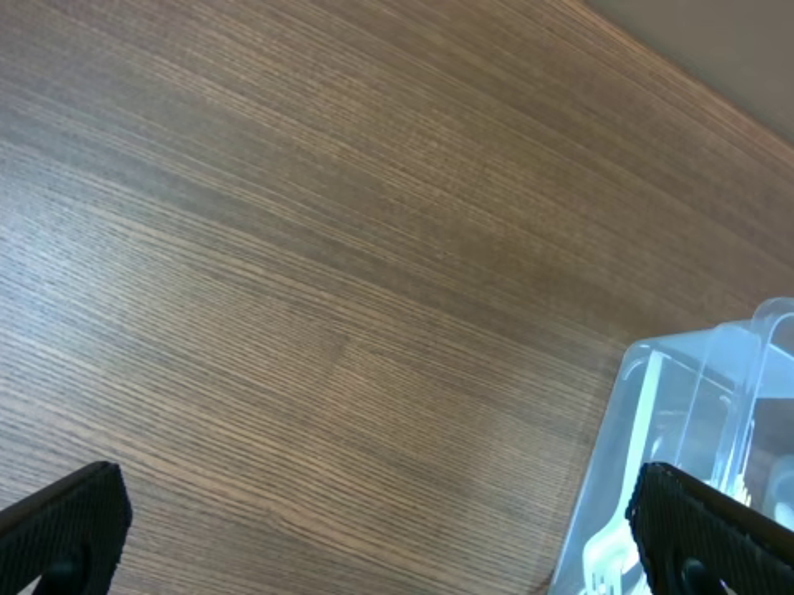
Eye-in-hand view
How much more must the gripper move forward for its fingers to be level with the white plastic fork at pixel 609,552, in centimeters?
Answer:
14.4
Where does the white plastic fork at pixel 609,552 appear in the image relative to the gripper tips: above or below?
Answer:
below
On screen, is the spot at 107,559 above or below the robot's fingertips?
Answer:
below
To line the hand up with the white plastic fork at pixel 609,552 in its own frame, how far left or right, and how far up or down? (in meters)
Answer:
right: 0.131, down: 0.198
